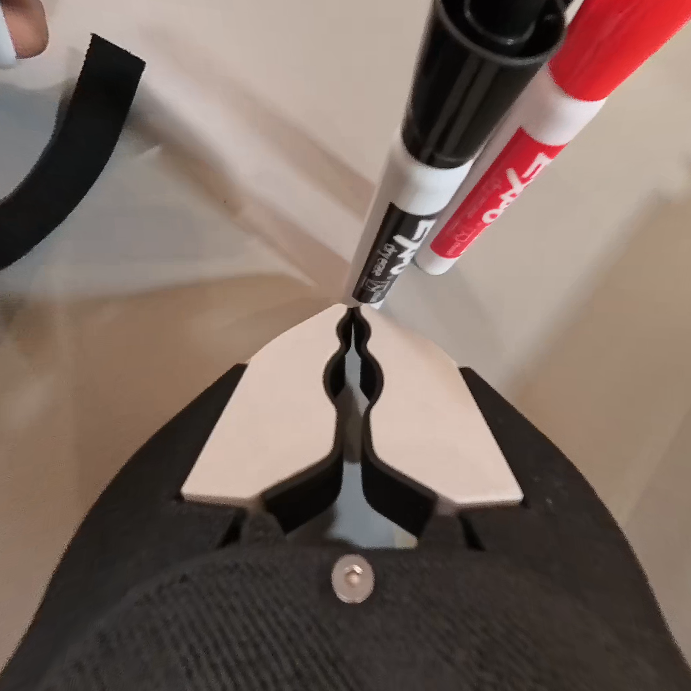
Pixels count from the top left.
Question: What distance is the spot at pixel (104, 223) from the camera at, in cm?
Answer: 15.1 cm

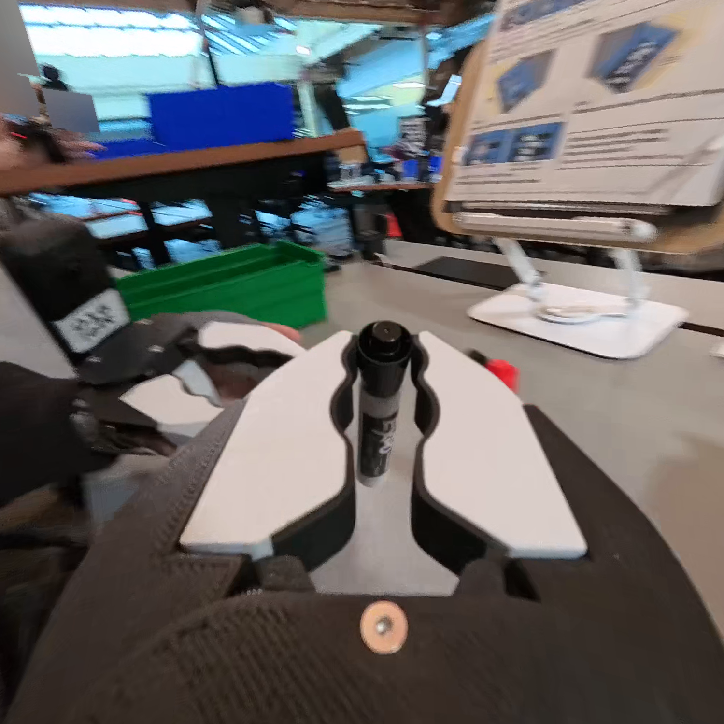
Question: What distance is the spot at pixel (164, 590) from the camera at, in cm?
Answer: 6.0 cm

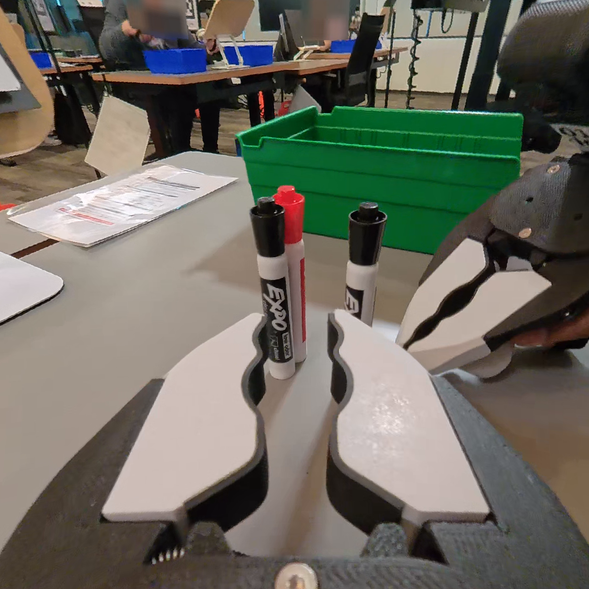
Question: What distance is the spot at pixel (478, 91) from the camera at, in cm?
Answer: 146.4 cm

